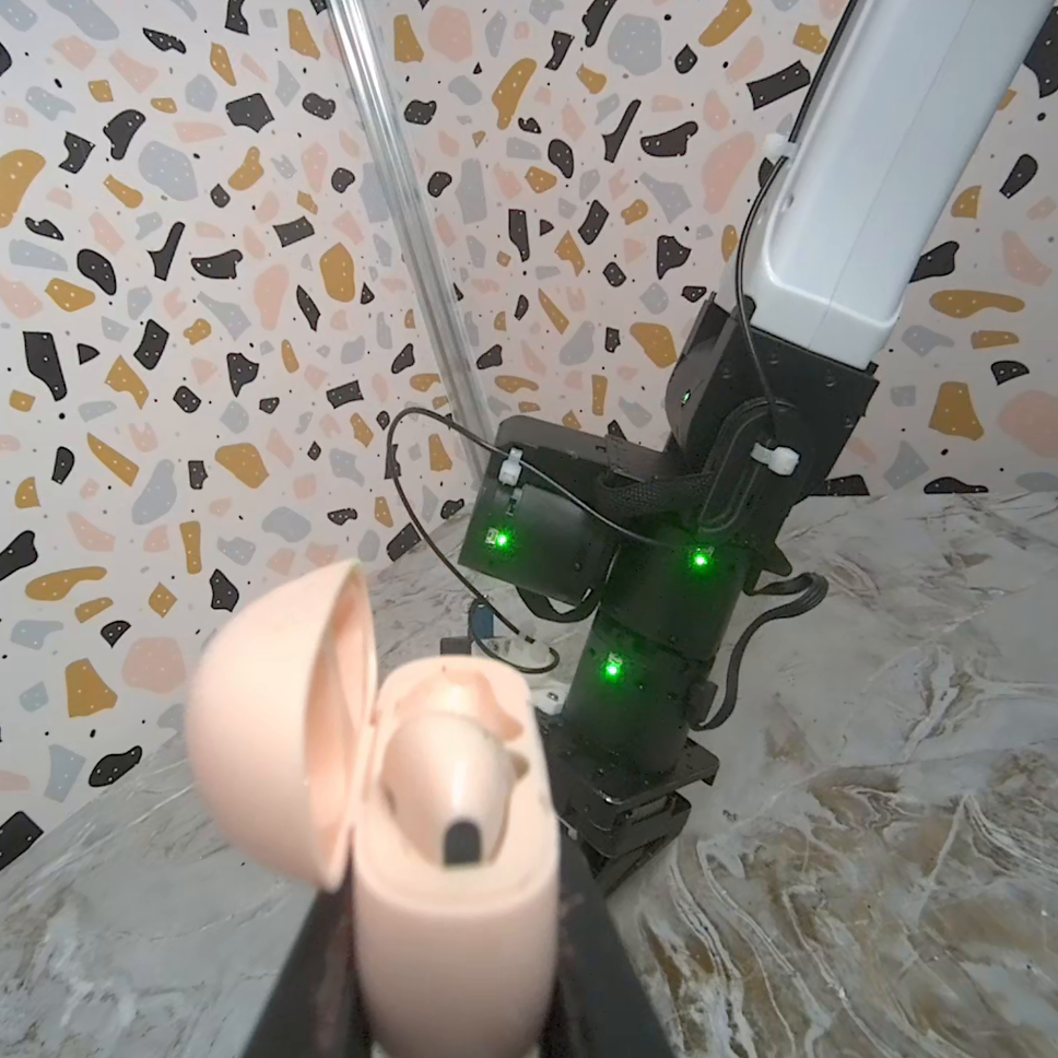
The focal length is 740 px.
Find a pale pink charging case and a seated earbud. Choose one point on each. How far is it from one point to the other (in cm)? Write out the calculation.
Pale pink charging case: pixel (294, 717), depth: about 7.3 cm
Seated earbud: pixel (447, 831), depth: about 6.9 cm
Gap in the image plane: about 1.7 cm
Depth gap = 7.3 - 6.9 = 0.4 cm
Distance = sqrt(gap in the image plane^2 + depth gap^2) = sqrt(1.7^2 + 0.4^2) = 1.7 cm
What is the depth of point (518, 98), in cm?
82.8
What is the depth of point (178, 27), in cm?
73.8
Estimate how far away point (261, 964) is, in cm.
42.2
